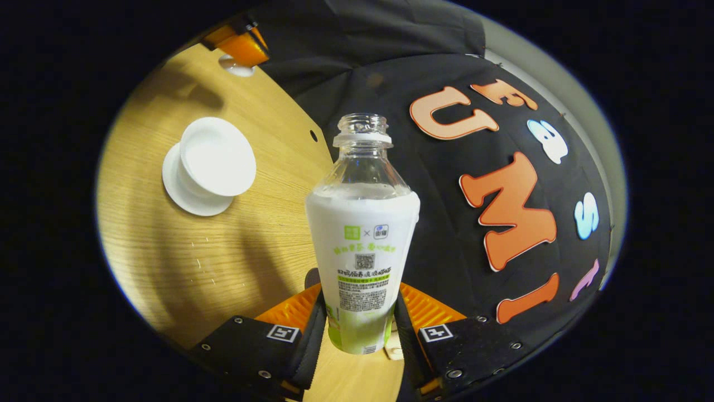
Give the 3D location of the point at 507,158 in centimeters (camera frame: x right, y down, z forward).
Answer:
(53.2, -19.2, 45.3)

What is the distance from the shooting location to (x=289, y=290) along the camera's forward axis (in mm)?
229

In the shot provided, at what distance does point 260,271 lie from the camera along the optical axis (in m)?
0.20

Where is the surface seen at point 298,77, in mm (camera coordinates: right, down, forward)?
(-268, -648, 570)

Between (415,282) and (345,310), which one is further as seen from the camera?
(415,282)

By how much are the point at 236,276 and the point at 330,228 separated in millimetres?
180

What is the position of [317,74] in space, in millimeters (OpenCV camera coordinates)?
(-183, -655, 570)

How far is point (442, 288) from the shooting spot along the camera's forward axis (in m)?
0.47

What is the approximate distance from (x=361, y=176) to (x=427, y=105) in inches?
27.88

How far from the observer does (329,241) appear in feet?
0.27

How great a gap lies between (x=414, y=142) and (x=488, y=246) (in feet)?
1.53

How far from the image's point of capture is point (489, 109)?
48.7 cm

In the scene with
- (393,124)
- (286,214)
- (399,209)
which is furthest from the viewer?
(393,124)

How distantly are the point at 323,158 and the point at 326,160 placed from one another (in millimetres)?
14

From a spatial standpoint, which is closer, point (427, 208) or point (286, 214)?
point (286, 214)

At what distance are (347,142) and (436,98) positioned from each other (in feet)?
2.41

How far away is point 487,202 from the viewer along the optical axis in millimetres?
465

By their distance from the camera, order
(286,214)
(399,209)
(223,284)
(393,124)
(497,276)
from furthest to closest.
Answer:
(393,124), (497,276), (286,214), (223,284), (399,209)

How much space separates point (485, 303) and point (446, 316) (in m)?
0.56

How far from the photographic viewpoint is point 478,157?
0.49 metres

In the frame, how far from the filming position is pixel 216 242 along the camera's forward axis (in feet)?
0.52

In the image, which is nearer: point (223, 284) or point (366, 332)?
point (366, 332)

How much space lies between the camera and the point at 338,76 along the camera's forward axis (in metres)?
0.60
